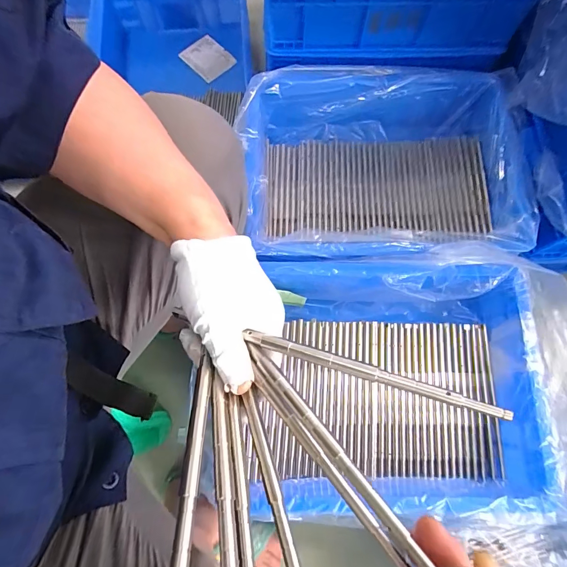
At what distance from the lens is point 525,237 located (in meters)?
0.478

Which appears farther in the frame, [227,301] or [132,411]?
[132,411]

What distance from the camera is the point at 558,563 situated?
45.1 centimetres

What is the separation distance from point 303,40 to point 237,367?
57.8 centimetres

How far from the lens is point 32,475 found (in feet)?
0.645

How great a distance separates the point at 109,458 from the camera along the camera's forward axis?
1.094ft

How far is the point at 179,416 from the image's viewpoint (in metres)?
0.641

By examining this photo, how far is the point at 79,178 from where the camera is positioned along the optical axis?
264mm

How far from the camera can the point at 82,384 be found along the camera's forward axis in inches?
11.59

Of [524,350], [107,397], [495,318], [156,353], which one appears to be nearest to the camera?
[107,397]

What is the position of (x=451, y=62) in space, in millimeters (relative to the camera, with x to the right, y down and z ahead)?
(281, -369, 580)

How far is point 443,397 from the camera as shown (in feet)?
0.607

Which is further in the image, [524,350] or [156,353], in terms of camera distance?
[156,353]

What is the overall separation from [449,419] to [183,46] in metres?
0.974

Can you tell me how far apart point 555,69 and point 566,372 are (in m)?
0.415

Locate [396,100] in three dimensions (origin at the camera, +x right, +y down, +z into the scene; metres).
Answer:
(0.189, -0.306, 0.582)

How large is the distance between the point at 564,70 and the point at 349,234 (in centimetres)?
35.6

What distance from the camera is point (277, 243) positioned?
0.486 m

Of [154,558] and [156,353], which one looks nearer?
[154,558]

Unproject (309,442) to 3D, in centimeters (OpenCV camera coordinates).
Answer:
(1.5, 9.3, 20.6)

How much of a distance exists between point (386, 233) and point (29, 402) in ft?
1.398

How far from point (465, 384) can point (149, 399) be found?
1.401 ft

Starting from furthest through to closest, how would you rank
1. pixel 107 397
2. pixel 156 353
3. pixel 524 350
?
pixel 156 353 → pixel 524 350 → pixel 107 397
